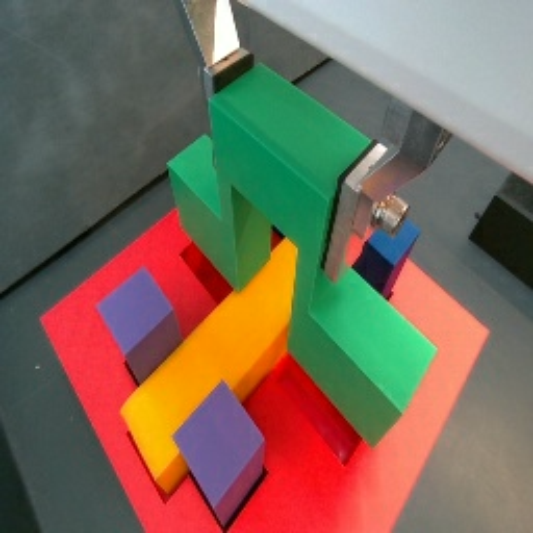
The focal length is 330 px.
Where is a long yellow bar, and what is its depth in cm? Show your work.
Position in the image: (217, 365)
Edge pixels: (188, 335), (253, 389)
Span in the image = √((253 − 188)² + (389 − 335)²) = 85 px
Actual span ≈ 4.9 cm
Depth = focal length × actual span / span in the image = 330 × 4.9 / 85 = 19.0 cm
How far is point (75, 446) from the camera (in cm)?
24.2
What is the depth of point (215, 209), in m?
0.187
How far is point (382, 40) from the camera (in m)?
0.066
